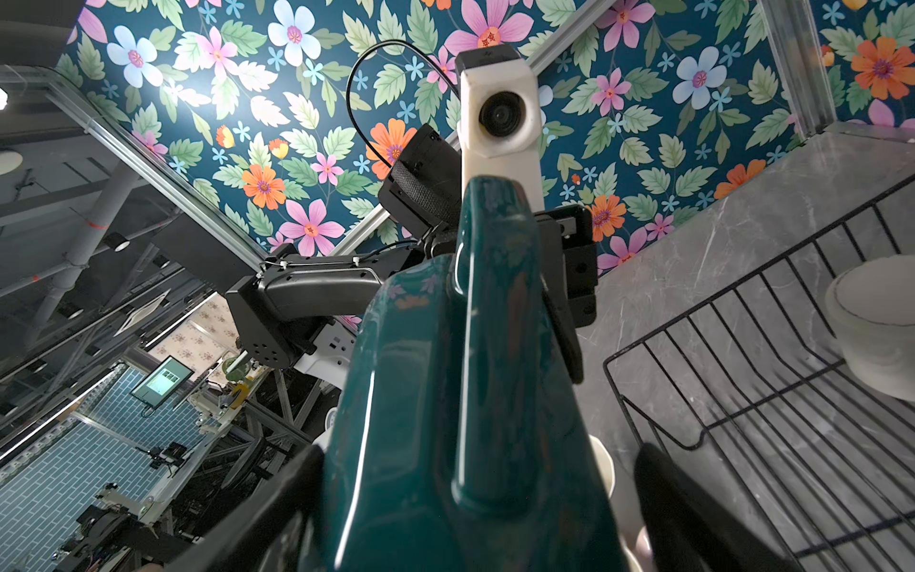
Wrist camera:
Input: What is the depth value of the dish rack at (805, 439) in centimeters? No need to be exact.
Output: 30cm
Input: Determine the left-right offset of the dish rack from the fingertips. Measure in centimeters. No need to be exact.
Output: Right: 31cm
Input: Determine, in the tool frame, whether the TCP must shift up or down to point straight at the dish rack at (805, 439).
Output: Down
